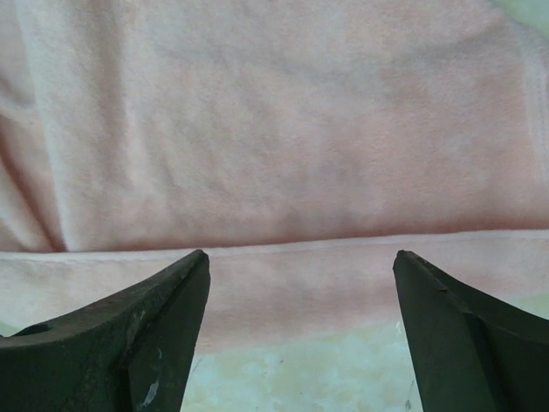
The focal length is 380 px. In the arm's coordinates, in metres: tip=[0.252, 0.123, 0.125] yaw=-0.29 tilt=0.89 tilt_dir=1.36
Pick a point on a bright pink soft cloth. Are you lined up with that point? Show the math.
Bright pink soft cloth: pixel (238, 123)
Spot straight below the gripper: (322, 238)
Error right in the picture ≈ -0.059 m
Error up in the picture ≈ 0.078 m
Picture right, in the arm's axes = (cos(yaw), sin(yaw)) = (cos(-0.29), sin(-0.29)) = (0.958, -0.286)
Picture up, in the arm's axes = (-sin(yaw), cos(yaw)) = (0.286, 0.958)
Move = error right × picture right + error up × picture up = -0.059 × (0.958, -0.286) + 0.078 × (0.286, 0.958) = (-0.034, 0.092) m
New position = tip + move = (0.252, 0.123) + (-0.034, 0.092) = (0.218, 0.215) m
Distance to move = √((-0.034)² + 0.092²) = 0.098 m
Lined up (within 0.02 m)? 0.098 ≥ 0.02, so no
